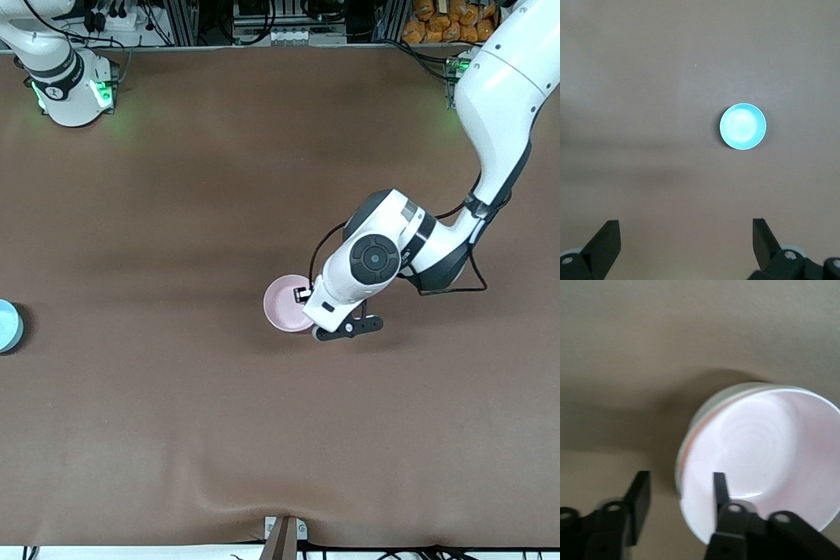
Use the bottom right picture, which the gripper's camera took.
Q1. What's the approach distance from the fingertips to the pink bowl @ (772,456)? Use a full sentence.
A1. The pink bowl @ (772,456) lies ahead of the gripper tips, along the gripper axis, by 4.2 centimetres.

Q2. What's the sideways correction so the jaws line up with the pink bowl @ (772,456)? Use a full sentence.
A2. The lateral move that lines the hand up with the pink bowl @ (772,456) is 6.8 centimetres right.

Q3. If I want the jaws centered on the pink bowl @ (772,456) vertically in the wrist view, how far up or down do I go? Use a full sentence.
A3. Looking through the wrist camera, the vertical separation between the gripper's forward line and the pink bowl @ (772,456) is 1.3 centimetres up.

